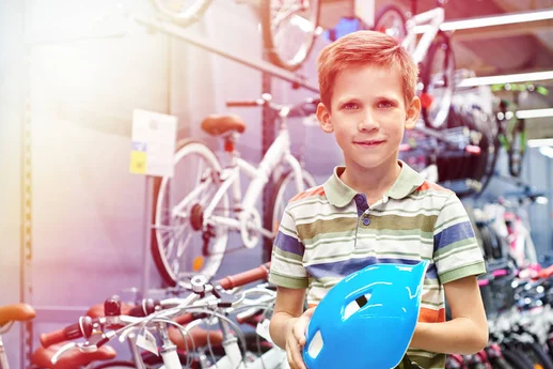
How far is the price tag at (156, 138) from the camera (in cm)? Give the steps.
Endpoints: (152, 111), (152, 176)
Actual span ≈ 25.8 cm
Apparent span = 176 − 111 = 65 px
Focal length ≈ 810 px
Distance from the camera = focal length × actual span / apparent span = 810 × 25.8 / 65 = 321.5 cm
